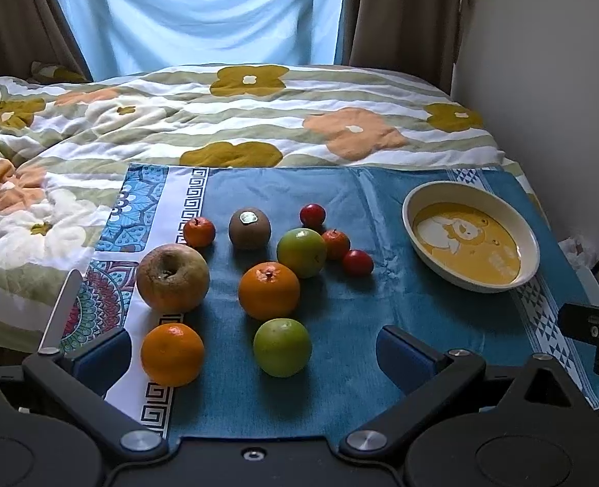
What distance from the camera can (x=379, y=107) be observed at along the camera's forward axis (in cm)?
119.0

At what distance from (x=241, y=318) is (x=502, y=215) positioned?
0.40 m

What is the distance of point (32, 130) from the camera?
95.9cm

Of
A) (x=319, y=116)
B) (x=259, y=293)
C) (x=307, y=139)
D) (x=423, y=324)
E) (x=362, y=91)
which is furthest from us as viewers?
(x=362, y=91)

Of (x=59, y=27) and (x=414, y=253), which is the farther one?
(x=59, y=27)

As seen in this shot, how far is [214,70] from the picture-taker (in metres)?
1.33

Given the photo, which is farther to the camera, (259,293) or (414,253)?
(414,253)

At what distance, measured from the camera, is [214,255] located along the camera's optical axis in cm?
44.8

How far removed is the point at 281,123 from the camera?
1.07 metres

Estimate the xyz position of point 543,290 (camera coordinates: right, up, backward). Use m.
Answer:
(0.332, -0.062, -0.438)

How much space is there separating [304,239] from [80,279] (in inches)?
10.09

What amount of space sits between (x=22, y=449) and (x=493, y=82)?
1610 millimetres

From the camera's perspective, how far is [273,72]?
1.31 meters

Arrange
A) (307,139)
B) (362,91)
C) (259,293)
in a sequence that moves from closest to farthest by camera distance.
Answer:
(259,293)
(307,139)
(362,91)

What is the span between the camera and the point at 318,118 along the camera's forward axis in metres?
1.10

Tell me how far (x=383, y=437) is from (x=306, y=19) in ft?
5.98

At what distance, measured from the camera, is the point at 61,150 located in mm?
954

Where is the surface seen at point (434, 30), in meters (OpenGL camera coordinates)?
(0.634, 0.943, -1.453)

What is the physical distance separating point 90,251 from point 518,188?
2.657 ft

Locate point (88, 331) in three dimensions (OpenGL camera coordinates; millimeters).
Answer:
(-221, -95, -353)

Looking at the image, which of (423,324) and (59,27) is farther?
(59,27)

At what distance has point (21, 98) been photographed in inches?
42.78

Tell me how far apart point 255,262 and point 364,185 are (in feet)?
0.73
